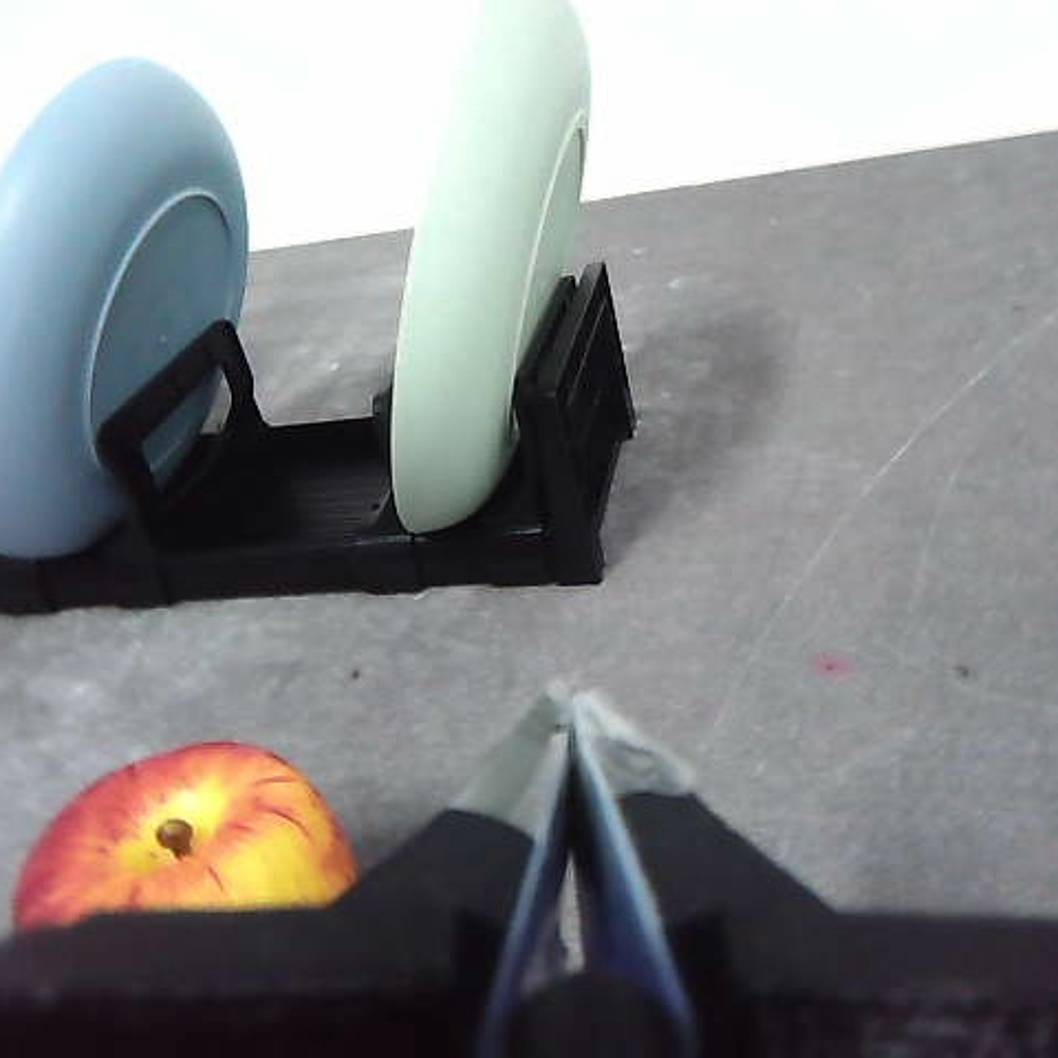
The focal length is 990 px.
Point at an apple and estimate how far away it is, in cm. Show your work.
Position in the image: (210, 825)
Opposite edges: (39, 841), (333, 818)
Apparent span = √((333 − 39)² + (841 − 818)²) = 295 px
Real span ≈ 6.3 cm
Distance from the camera = focal length × real span ÷ apparent span = 990 × 6.3 ÷ 295 = 21.1 cm
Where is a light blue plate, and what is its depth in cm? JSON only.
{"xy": [102, 258], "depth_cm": 33.6}
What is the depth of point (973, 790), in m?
0.258
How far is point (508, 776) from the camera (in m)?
0.103
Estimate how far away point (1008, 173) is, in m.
0.634
